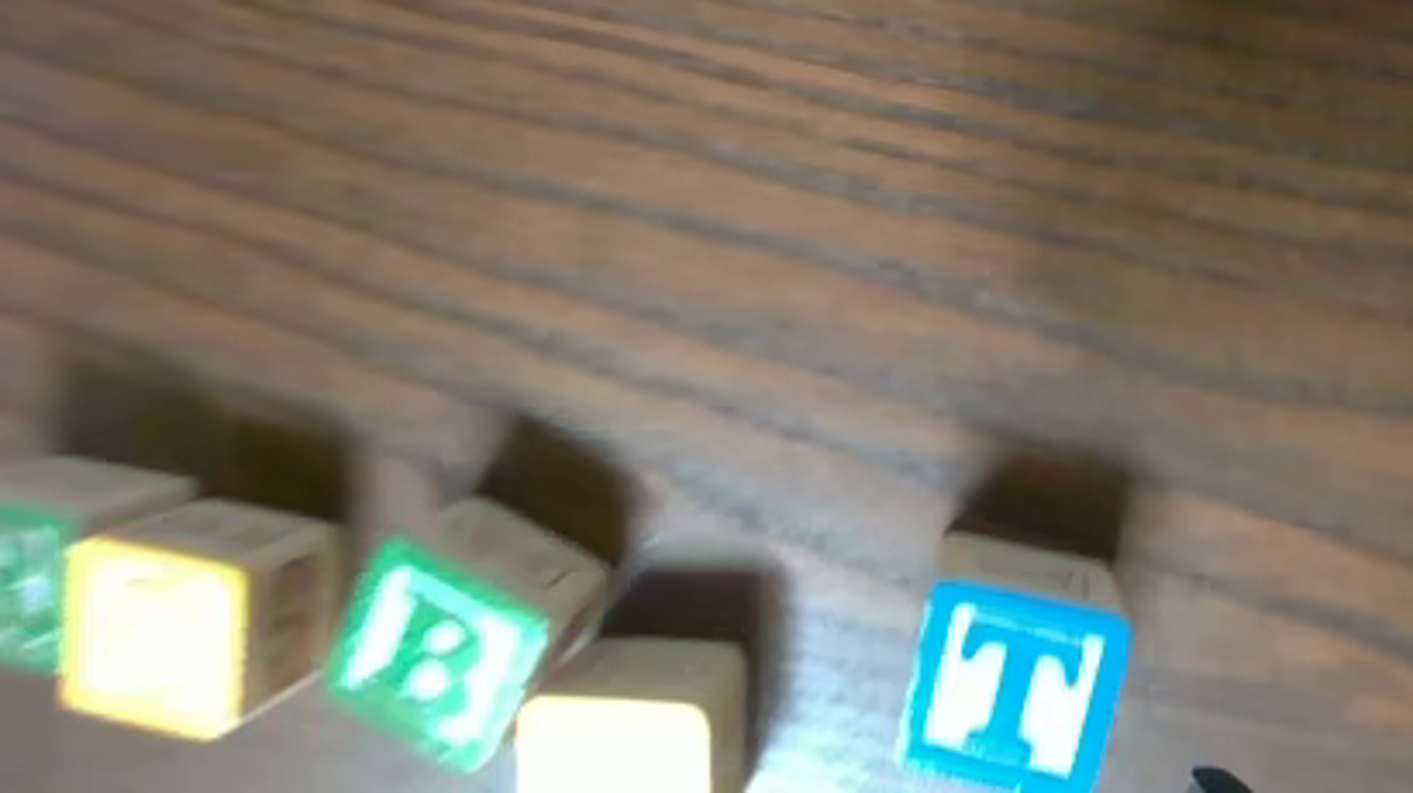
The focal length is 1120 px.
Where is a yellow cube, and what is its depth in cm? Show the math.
Pixel: (208, 580)
Edges: (173, 731), (219, 501)
Size in the image = sqrt((219 - 173)**2 + (731 - 501)**2) = 235 px
Real size ~ 4.1 cm
Distance = focal length * real size / size in the image = 1120 * 4.1 / 235 = 19.5 cm
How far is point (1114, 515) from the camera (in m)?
0.190
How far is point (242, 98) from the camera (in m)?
0.195
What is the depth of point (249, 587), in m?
0.181
